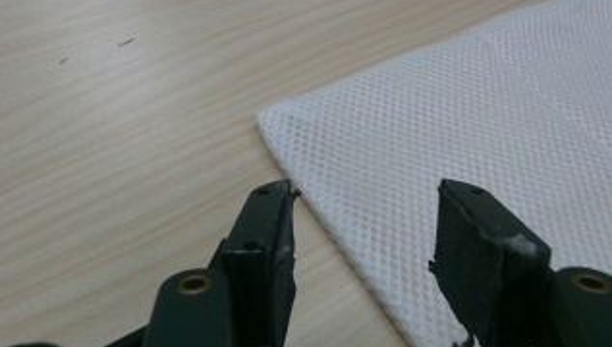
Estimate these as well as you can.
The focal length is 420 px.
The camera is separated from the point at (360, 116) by 21.0 cm.
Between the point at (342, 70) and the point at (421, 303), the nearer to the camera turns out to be the point at (421, 303).
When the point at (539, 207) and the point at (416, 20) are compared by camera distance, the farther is the point at (416, 20).
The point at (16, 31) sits 24.2 cm from the camera.
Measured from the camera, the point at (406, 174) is 19.0 cm away.
